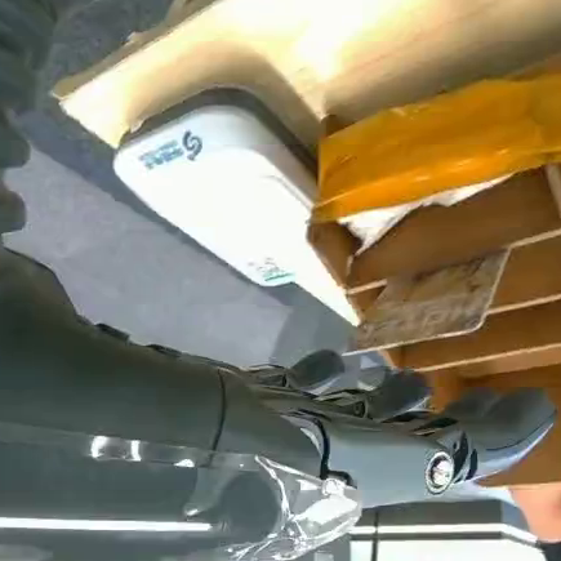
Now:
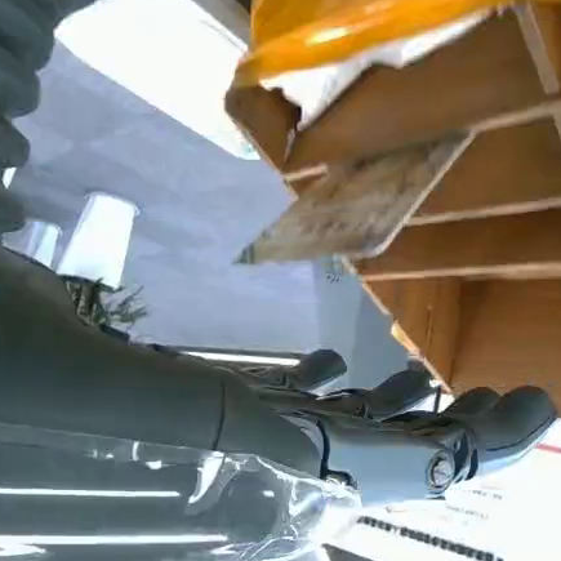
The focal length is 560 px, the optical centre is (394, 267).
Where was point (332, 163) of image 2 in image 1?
[393, 277]
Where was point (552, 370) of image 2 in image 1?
[556, 443]
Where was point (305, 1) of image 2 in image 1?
[374, 162]
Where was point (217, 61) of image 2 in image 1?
[272, 205]
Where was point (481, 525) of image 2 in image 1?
out of view
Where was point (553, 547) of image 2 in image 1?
out of view
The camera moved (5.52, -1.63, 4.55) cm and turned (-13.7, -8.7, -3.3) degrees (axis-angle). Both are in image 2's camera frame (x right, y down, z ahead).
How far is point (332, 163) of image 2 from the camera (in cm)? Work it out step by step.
In image 1: (393, 277)
Lens distortion: small
Without the rotation = (393, 277) rotated by (13.7, 8.7, 3.3) degrees = (483, 143)
Disparity in x = 483 − 332 = 151 px
Pixels from centre = 483 − 394 = 89 px
Depth = (focal length × move right − pixels from centre × move ahead) ÷ disparity = (560 × 5.52 − 89 × 4.55) ÷ 151 = (3091.2 − 404.95) ÷ 151 = 2686.25 ÷ 151 = 17.8 cm
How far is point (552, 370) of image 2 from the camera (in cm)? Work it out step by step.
In image 1: (556, 443)
Lens distortion: small
Without the rotation = (556, 443) rotated by (13.7, 8.7, 3.3) degrees = (636, 321)
Disparity in x = 636 − 552 = 84 px
Pixels from centre = 636 − 394 = 242 px
Depth = (focal length × move right − pixels from centre × move ahead) ÷ disparity = (560 × 5.52 − 242 × 4.55) ÷ 84 = (3091.2 − 1101.1) ÷ 84 = 1990.1 ÷ 84 = 23.7 cm
